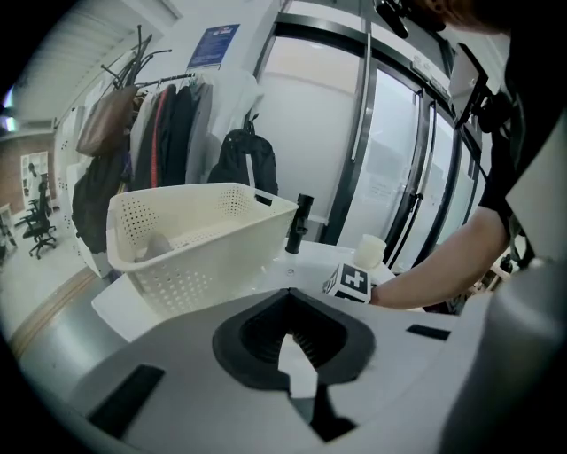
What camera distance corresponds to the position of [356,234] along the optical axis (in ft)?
4.217

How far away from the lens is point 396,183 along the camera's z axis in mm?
1106

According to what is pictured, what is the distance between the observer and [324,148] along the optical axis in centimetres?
102.1

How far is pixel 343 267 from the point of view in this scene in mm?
221

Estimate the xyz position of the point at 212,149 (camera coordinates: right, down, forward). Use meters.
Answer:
(-0.355, -0.363, 0.551)

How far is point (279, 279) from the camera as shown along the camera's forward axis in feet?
1.217

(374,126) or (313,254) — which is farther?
(374,126)

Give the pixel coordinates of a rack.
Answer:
(134, 143)

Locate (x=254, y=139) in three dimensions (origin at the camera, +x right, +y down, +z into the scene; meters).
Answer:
(-0.153, -0.421, 0.590)

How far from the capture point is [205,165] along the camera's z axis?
556 mm

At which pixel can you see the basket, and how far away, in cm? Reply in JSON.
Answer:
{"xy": [199, 235], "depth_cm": 35.0}

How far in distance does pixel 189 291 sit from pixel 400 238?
183.1 cm

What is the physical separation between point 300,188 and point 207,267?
1091 mm

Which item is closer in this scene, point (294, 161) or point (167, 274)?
point (167, 274)

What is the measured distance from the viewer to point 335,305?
0.251 feet

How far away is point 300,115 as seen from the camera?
930 mm

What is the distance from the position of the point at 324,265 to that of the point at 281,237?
0.544 feet

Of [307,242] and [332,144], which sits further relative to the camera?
[332,144]

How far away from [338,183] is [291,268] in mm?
1009
